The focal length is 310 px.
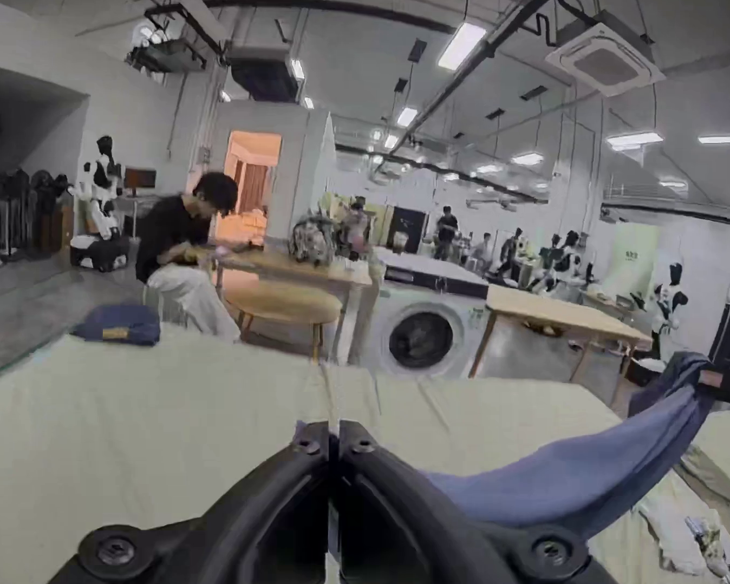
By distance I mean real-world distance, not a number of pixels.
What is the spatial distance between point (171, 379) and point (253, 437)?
274 mm

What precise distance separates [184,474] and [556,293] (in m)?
4.78

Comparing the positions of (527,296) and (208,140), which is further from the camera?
(208,140)

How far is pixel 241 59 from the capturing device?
383.4 centimetres

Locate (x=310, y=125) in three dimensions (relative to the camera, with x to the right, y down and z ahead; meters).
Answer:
(-1.032, -3.386, 5.592)

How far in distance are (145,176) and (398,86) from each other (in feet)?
21.12

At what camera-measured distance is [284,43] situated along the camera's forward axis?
225.72 inches

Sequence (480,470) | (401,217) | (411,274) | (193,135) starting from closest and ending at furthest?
1. (480,470)
2. (411,274)
3. (193,135)
4. (401,217)

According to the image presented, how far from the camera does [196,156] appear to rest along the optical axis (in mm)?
4972

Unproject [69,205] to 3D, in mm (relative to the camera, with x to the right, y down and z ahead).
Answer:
(-4112, -1242, 2856)

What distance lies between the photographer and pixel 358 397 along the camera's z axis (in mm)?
818

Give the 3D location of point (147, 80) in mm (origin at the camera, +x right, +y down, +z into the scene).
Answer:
(-3680, -3763, 3613)

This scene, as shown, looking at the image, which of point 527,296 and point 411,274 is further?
point 527,296

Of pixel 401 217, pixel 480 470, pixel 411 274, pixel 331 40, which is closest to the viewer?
pixel 480 470

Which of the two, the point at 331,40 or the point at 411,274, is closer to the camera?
the point at 411,274

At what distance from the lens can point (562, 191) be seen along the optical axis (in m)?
5.73

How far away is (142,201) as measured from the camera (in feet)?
13.63

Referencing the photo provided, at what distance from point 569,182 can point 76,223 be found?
9056 mm

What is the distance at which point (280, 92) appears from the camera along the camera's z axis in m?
4.93

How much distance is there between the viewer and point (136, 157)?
13.159 feet

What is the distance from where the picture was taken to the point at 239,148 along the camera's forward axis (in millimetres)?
5811

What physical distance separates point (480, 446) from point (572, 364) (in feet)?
11.01

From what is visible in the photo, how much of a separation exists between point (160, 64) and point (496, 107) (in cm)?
843.2
